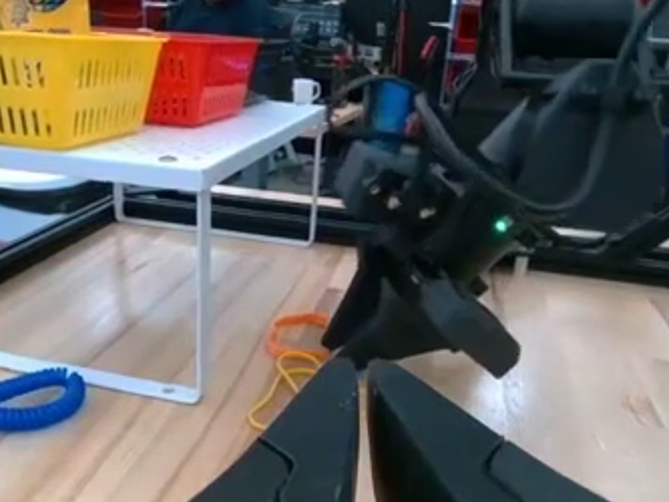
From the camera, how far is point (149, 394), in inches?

About 14.6 inches.

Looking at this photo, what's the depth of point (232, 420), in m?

About 0.355 meters.

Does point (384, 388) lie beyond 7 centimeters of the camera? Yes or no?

Yes.

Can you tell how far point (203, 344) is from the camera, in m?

About 0.358 meters.

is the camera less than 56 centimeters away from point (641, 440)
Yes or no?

Yes.

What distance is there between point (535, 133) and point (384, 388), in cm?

About 23.7 centimeters.

